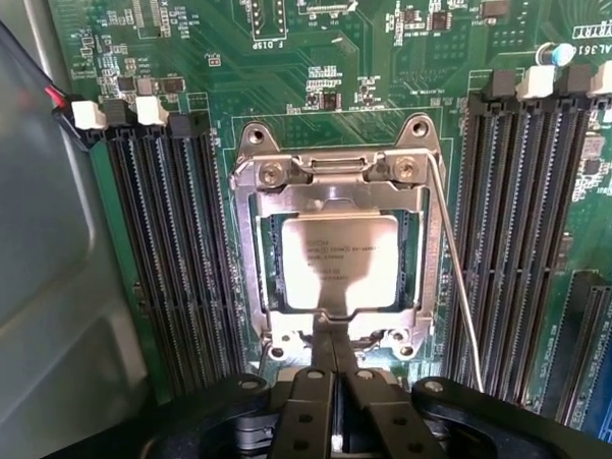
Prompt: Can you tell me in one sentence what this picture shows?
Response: A black gripper reaches toward a silver processor held in a metal frame on a green circuit board, with rows of long dark slots on both sides.

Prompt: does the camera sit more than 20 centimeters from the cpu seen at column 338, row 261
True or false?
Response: false

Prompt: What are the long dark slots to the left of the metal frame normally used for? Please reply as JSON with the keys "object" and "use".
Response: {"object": "memory slots", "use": "holding a computer's RAM modules and connecting them to the motherboard"}

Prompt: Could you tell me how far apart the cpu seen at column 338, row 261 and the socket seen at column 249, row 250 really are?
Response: about 3.4 centimeters

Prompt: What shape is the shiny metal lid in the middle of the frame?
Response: Roughly square, with rounded corners

